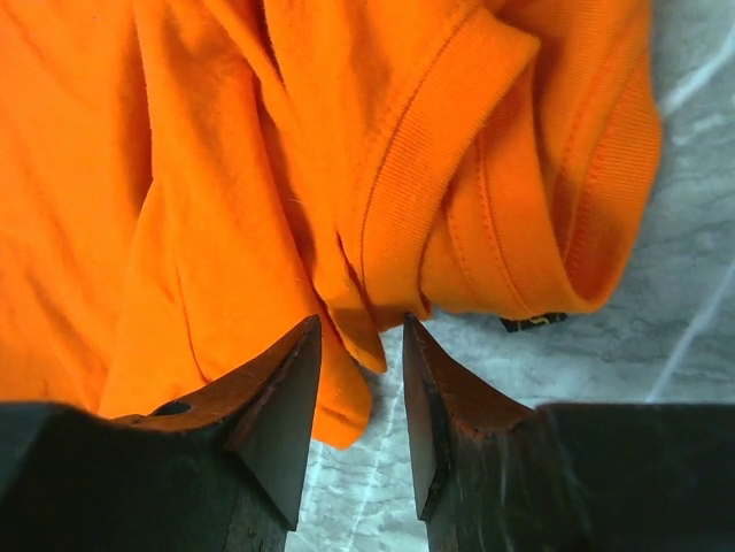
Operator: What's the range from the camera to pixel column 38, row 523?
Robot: 33 mm
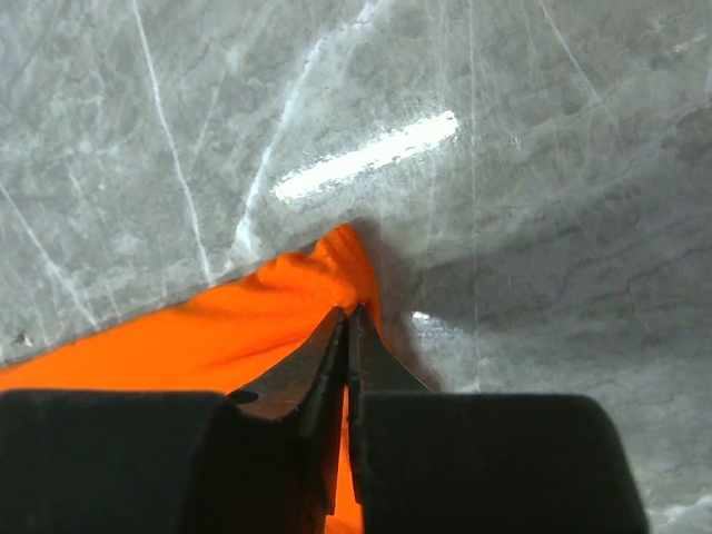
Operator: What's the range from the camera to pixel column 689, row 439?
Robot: 128 mm
